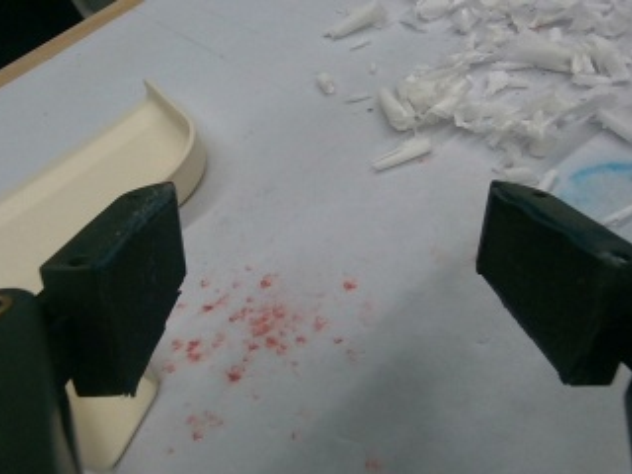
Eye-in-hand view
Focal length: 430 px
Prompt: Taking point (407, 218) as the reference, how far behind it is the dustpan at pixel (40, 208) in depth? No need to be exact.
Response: 6 centimetres

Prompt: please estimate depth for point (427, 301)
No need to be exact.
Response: 15 centimetres

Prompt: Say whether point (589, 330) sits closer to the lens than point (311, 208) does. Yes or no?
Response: Yes

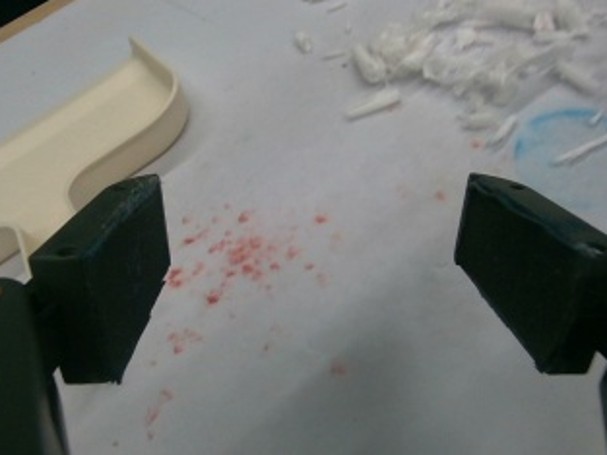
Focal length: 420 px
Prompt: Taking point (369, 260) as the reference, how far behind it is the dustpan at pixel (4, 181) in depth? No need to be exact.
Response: 7 centimetres

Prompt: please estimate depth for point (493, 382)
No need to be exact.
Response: 12 centimetres

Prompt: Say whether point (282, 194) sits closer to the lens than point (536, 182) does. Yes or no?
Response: No

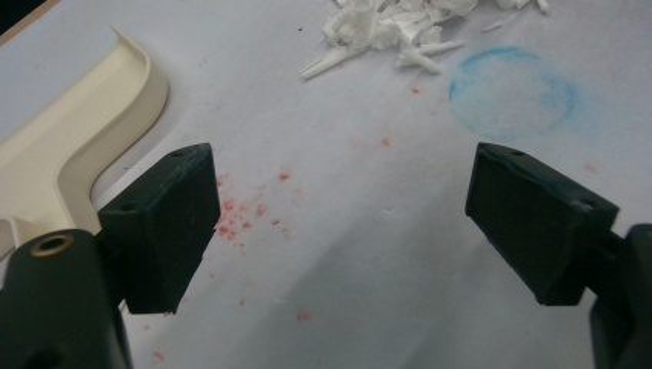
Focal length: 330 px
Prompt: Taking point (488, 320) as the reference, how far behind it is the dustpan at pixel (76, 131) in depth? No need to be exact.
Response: 10 centimetres

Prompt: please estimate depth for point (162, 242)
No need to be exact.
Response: 7 centimetres

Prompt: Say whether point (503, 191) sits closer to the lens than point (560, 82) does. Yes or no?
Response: Yes

